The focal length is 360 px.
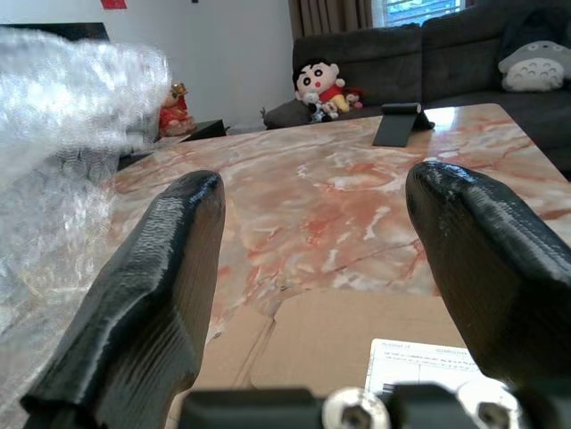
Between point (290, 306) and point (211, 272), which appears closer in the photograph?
point (211, 272)

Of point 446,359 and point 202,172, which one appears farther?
point 446,359

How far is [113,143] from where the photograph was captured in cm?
16.4

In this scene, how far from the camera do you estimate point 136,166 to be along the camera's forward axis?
0.941 meters

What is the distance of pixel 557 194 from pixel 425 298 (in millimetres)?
243

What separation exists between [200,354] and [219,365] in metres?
0.209

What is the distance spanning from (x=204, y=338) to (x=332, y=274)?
278 mm

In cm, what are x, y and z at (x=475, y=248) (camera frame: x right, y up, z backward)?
(3.6, -0.7, -6.6)

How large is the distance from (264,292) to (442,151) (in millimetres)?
403

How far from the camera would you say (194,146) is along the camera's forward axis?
1011 mm

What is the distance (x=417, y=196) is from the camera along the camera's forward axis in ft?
0.299

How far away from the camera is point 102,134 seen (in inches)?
6.40

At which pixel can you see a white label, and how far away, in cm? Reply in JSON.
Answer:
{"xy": [420, 363], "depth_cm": 22.7}

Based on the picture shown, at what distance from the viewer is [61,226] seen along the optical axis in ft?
0.536

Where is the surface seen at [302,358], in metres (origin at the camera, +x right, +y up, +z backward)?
(0.015, -0.103, -0.249)

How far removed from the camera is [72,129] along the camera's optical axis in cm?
15.8

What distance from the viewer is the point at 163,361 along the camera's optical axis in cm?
6.5

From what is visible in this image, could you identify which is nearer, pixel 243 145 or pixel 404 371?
pixel 404 371
